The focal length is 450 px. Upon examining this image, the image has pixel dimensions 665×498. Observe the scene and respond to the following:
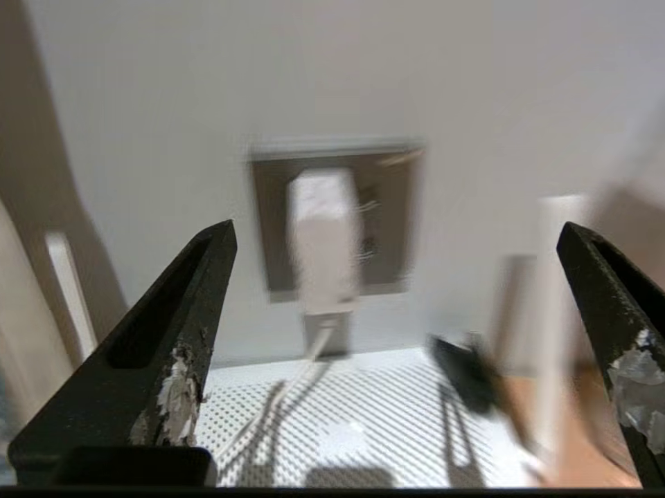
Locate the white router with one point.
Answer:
(345, 416)

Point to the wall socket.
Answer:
(386, 207)

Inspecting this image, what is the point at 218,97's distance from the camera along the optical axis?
230 mm

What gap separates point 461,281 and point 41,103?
257mm

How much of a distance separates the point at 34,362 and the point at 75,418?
195mm

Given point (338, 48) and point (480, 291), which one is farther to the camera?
point (480, 291)

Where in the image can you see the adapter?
(324, 243)

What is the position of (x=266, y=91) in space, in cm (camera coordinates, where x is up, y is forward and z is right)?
(7.9, 22.9, -3.3)

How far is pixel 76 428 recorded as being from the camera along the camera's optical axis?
6.3cm

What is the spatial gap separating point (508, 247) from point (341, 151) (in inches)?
5.15

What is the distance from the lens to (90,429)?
6.3cm

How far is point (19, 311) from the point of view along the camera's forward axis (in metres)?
0.21

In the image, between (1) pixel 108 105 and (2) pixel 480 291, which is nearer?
(1) pixel 108 105

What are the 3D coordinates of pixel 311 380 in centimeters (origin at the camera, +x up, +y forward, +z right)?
(-9.5, 32.8, -1.5)

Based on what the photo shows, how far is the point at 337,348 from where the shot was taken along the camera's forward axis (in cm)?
33.7

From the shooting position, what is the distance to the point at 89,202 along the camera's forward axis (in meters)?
0.25

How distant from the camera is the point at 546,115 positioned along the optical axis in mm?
244

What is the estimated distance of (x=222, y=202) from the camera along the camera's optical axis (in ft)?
0.84

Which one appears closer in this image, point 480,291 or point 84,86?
point 84,86

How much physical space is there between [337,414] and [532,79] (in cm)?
23.7
